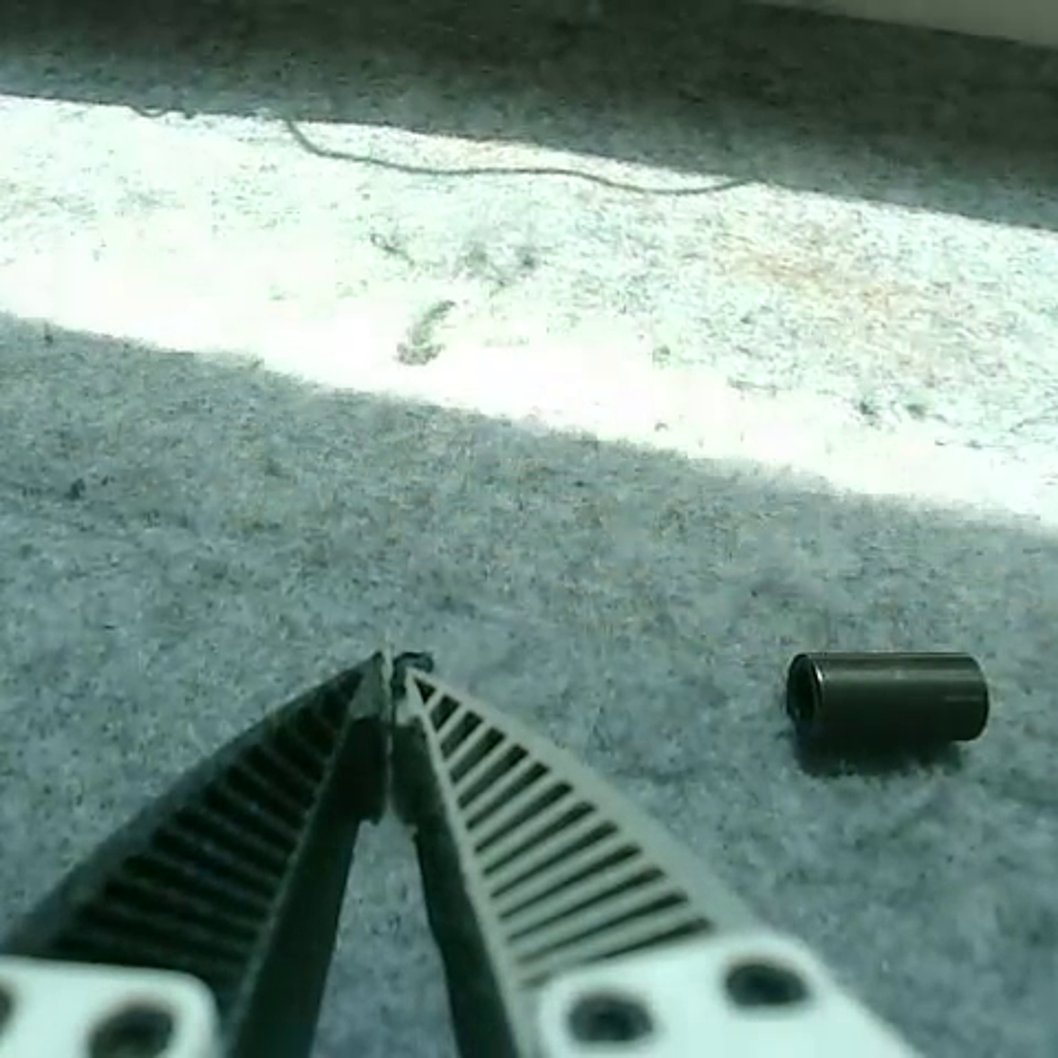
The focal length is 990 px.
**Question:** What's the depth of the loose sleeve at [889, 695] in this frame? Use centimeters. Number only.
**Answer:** 20

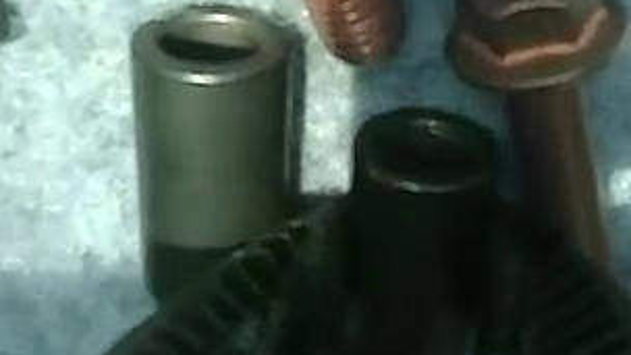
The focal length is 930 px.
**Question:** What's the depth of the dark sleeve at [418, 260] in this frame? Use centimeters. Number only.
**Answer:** 11

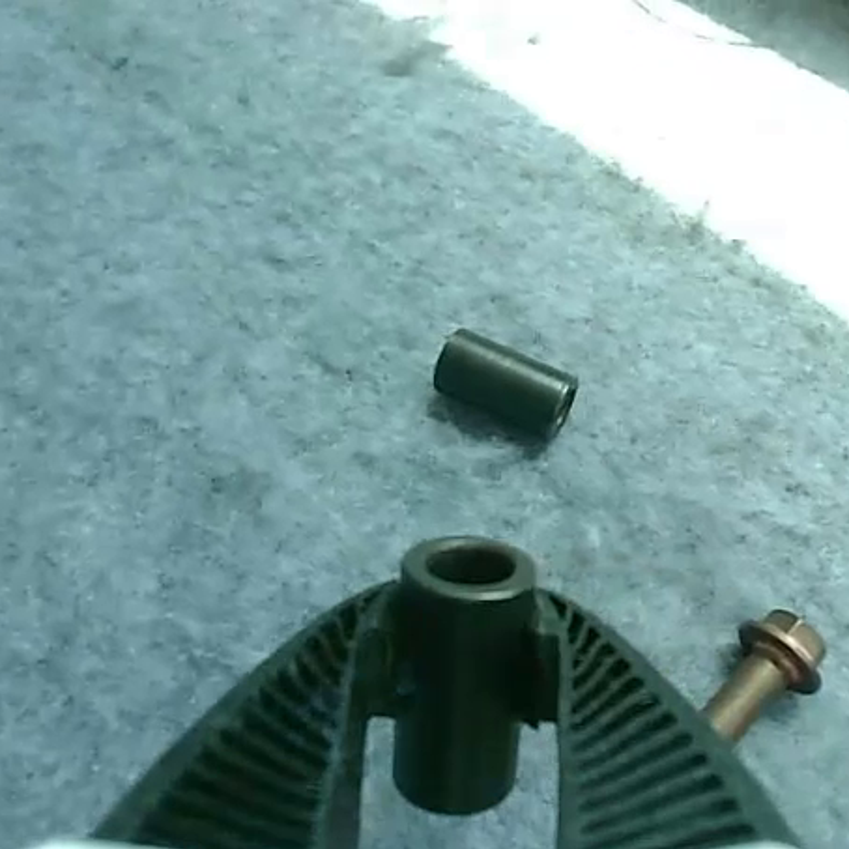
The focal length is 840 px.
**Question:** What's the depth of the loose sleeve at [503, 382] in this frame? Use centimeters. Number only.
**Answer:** 21

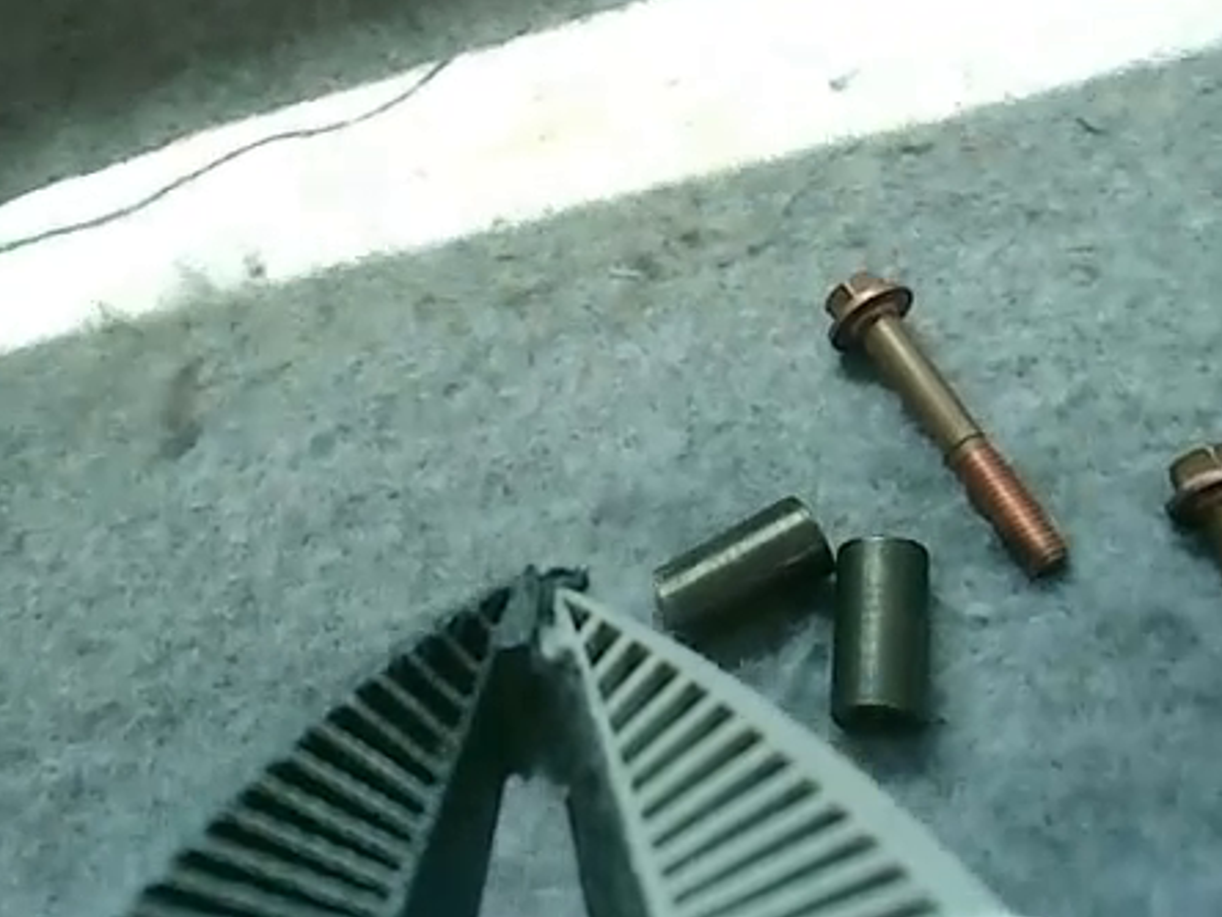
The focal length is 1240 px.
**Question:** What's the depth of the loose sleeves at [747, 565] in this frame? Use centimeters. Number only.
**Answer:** 24

